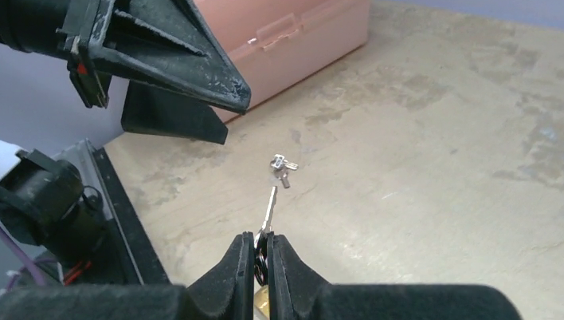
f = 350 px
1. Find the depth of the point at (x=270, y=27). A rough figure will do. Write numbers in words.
fifty-four centimetres
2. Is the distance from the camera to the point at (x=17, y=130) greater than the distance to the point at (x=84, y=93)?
yes
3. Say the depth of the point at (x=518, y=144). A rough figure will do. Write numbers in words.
forty-three centimetres
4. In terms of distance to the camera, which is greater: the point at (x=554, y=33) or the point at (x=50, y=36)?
the point at (x=554, y=33)
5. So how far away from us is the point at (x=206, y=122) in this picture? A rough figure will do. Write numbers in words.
twenty-six centimetres
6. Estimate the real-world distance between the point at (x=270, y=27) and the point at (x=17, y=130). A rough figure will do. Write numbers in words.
forty-nine centimetres
